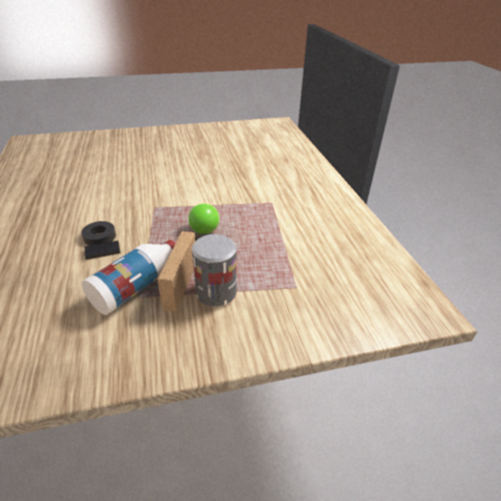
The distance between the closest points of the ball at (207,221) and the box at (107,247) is 5.9 in.
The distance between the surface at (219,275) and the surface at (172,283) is 3.1 in.
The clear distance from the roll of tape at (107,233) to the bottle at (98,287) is 4.5 in.
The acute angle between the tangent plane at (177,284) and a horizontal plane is 90 deg.
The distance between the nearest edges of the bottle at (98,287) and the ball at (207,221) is 3.0 in.
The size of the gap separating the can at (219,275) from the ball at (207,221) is 5.0 in.
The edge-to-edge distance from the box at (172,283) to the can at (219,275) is 0.8 in.
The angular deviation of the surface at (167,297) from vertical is 0 deg.
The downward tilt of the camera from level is 39 deg.
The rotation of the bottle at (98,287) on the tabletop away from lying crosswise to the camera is 53 deg.
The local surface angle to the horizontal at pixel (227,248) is 1 deg.
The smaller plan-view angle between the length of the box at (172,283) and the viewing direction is 8 deg.
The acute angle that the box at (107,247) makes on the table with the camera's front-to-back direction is 69 deg.
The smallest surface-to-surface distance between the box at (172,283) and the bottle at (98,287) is 0.3 in.
